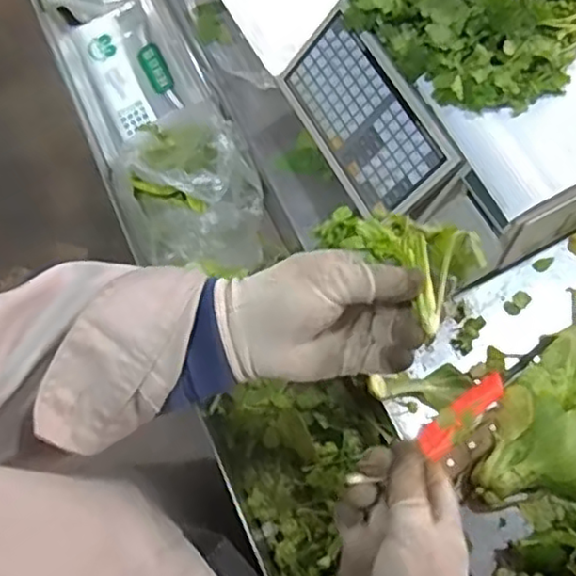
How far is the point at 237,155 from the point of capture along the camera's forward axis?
0.886 m

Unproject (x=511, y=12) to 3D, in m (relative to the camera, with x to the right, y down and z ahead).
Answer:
(0.223, -0.275, 0.625)

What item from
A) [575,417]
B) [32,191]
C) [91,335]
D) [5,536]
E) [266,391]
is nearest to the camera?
[5,536]

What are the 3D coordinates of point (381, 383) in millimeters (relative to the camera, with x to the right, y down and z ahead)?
(109, 111, 759)

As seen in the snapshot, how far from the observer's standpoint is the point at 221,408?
2.831 feet

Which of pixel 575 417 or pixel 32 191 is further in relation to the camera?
pixel 32 191

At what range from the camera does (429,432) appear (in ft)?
2.374

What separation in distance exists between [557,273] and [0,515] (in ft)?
2.270

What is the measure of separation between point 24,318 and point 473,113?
49.4 cm

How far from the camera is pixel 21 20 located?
1.709 meters

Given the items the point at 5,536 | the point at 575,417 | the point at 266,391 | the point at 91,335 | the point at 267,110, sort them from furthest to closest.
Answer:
the point at 267,110 → the point at 266,391 → the point at 575,417 → the point at 91,335 → the point at 5,536

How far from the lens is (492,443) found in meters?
0.719

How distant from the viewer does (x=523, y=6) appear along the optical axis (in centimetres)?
61.5

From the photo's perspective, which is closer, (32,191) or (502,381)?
(502,381)

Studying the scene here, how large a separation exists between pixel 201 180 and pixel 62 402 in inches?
19.25

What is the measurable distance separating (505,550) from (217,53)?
0.760 metres

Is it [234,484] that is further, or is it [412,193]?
[234,484]

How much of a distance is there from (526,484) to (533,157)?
1.149ft

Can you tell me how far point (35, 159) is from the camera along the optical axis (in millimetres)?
1693

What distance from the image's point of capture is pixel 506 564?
697 millimetres

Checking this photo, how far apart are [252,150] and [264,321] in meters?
0.522

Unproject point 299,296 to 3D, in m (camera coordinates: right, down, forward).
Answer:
(0.008, 0.005, 0.409)

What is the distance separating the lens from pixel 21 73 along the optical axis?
169.0cm
